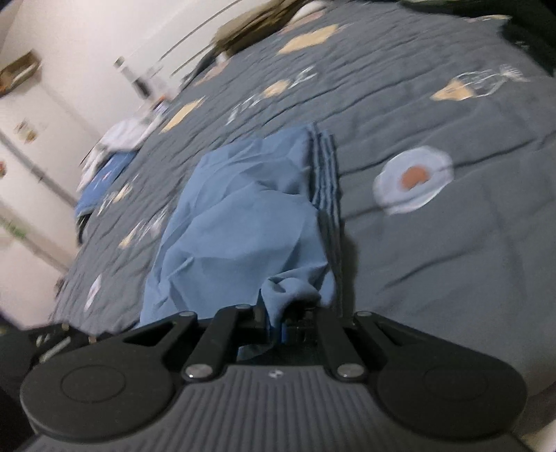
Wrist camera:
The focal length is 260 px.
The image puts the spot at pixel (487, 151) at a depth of 0.15 m.
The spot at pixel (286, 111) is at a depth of 0.37 m.
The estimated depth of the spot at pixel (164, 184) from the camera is 0.47 m.
